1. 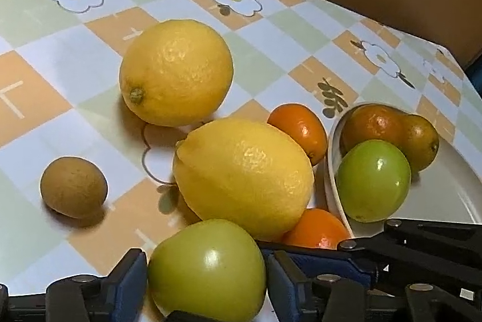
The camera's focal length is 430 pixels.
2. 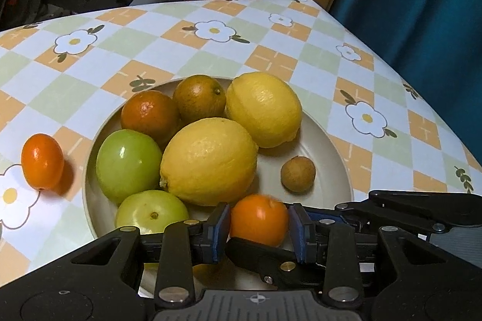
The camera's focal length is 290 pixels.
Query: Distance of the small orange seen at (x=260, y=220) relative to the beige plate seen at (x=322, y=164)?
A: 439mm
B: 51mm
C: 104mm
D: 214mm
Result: C: 104mm
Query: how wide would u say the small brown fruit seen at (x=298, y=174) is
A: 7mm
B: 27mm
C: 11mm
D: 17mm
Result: B: 27mm
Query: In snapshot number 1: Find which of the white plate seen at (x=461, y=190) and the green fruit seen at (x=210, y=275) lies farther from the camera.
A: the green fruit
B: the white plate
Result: B: the white plate
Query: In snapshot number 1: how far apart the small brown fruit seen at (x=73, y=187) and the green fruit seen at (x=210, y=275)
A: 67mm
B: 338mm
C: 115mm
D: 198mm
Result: A: 67mm
